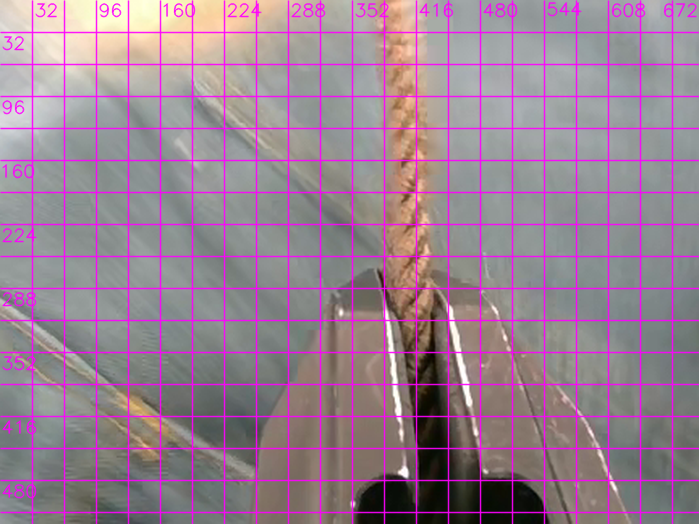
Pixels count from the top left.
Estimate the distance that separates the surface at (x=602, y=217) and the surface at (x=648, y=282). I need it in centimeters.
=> 2.3 cm
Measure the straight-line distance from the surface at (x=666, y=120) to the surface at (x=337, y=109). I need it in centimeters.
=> 10.2 cm
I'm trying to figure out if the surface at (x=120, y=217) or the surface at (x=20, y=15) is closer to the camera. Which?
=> the surface at (x=120, y=217)
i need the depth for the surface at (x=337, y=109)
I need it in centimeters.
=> 20.9 cm
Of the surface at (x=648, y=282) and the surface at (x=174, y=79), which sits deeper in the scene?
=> the surface at (x=174, y=79)
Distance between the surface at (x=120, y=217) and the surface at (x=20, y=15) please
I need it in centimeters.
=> 12.9 cm
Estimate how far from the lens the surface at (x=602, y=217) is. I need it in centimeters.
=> 17.9 cm
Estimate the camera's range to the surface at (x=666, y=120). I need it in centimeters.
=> 19.3 cm
